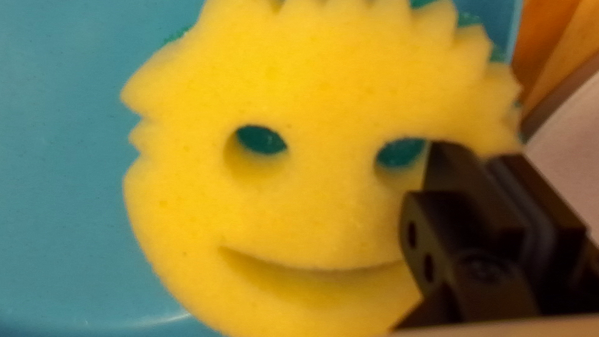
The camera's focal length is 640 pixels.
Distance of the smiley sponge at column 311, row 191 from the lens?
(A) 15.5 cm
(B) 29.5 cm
A
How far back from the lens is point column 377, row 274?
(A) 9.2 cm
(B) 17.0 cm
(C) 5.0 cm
B
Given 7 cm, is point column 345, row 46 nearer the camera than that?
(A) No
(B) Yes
A
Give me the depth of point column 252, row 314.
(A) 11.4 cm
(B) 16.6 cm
B
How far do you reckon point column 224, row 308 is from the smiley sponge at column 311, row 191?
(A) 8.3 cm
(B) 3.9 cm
B
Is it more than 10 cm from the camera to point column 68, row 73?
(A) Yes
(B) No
A
